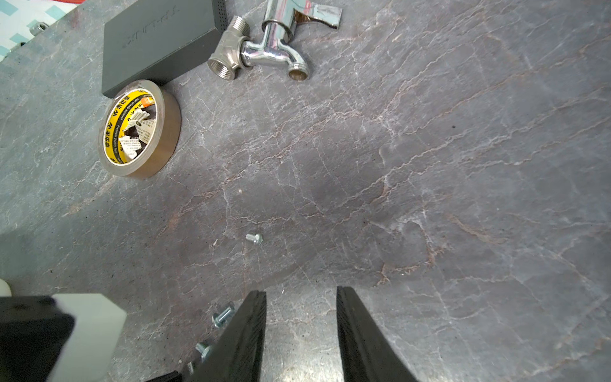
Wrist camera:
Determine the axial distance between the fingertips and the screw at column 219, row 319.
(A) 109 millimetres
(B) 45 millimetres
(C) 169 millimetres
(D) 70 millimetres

(B) 45 millimetres

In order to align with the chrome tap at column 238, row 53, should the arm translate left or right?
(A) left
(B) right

(A) left

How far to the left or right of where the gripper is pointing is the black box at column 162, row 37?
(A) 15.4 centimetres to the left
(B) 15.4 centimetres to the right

(A) 15.4 centimetres to the left

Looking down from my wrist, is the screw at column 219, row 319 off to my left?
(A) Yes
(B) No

(A) Yes

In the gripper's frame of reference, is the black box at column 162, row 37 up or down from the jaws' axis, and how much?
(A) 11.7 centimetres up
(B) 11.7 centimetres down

(A) 11.7 centimetres up

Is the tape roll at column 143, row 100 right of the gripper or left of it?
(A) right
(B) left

(B) left

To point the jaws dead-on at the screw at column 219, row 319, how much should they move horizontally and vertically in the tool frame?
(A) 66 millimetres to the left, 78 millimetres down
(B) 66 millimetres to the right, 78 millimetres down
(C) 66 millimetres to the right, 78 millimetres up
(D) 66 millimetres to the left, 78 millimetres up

(A) 66 millimetres to the left, 78 millimetres down

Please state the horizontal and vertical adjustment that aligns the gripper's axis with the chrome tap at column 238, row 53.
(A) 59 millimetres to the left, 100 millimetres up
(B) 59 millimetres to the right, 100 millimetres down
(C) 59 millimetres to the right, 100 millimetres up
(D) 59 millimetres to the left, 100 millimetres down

(A) 59 millimetres to the left, 100 millimetres up

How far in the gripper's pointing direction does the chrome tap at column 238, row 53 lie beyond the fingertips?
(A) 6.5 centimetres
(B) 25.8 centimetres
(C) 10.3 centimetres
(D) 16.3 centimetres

(D) 16.3 centimetres

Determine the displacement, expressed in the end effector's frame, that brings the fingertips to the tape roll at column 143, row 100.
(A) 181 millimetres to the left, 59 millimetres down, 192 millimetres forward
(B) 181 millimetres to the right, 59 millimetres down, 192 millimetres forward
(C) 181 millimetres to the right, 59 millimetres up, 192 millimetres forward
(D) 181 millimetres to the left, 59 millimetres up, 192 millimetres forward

(D) 181 millimetres to the left, 59 millimetres up, 192 millimetres forward

